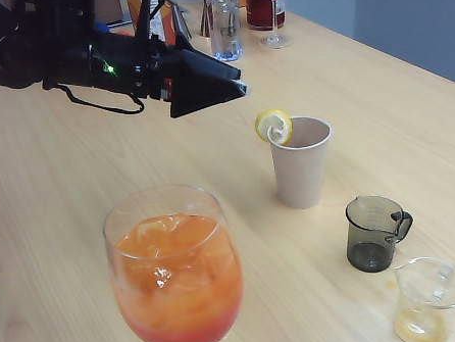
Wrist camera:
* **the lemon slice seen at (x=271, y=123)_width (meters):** 0.043
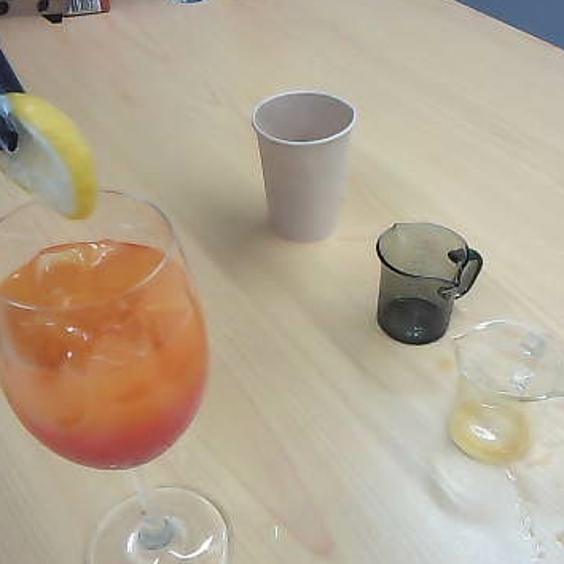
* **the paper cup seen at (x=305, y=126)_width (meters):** 0.061
